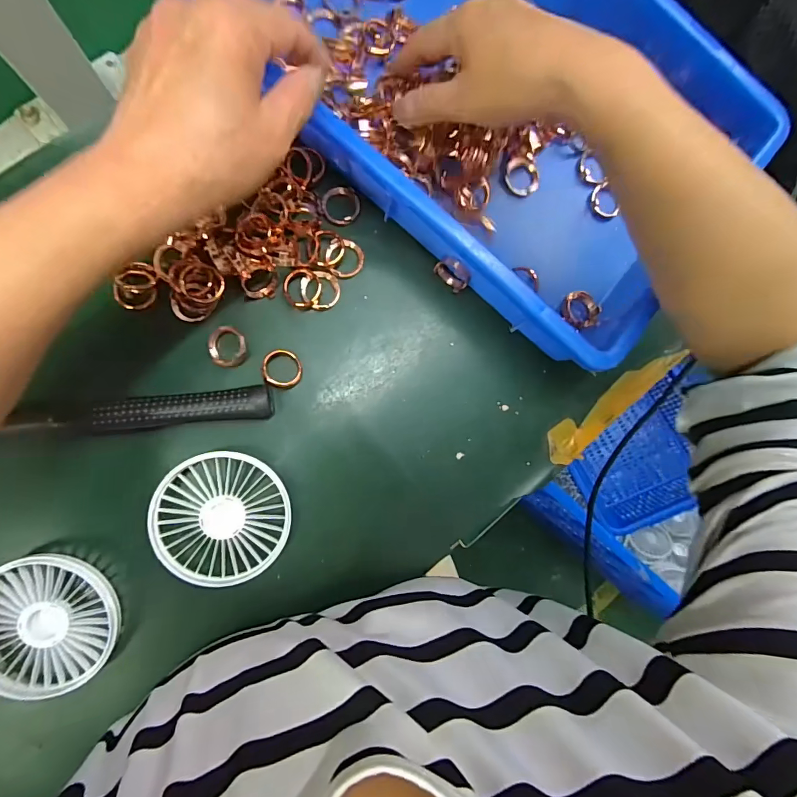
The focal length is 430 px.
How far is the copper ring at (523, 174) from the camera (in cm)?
34.1
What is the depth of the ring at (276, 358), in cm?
30.7
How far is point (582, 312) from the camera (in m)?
0.335
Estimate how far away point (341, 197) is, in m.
0.321
